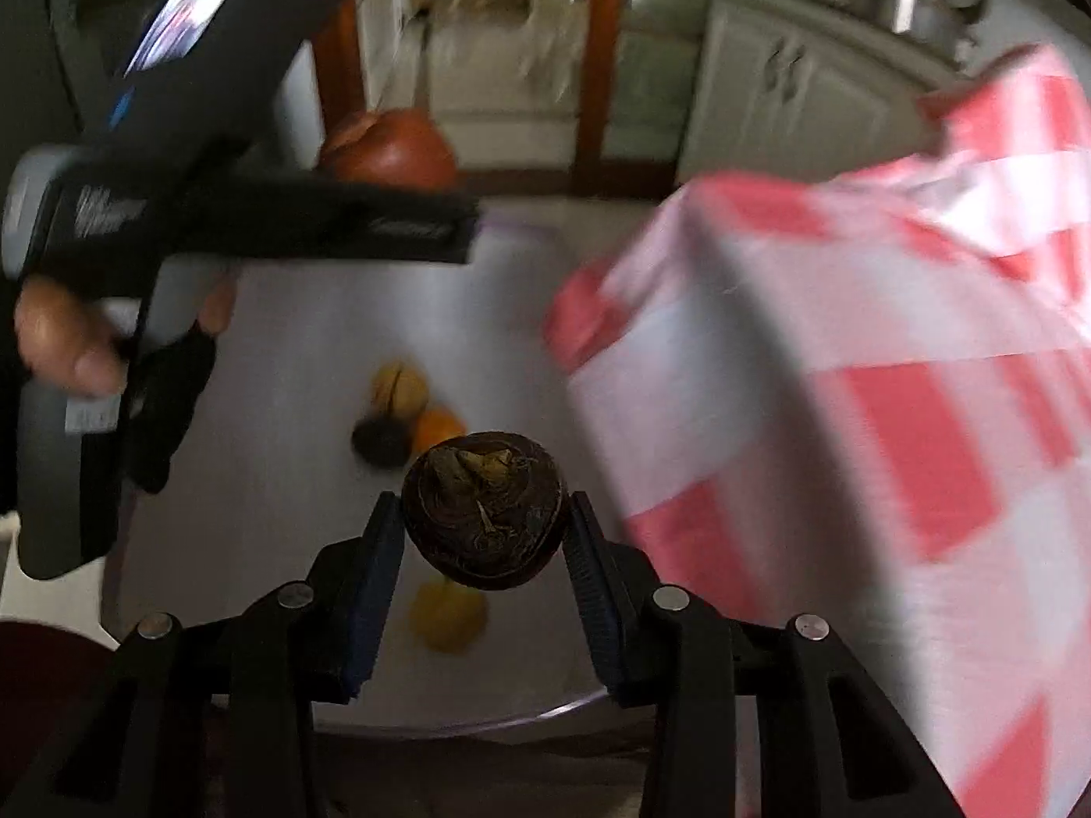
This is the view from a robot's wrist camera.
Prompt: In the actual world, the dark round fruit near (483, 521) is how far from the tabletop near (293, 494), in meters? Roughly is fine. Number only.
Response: 0.26

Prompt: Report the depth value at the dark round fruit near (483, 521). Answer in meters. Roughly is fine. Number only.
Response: 0.11

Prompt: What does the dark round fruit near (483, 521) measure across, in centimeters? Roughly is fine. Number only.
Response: 4

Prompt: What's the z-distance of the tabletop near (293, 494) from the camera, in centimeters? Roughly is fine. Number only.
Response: 32

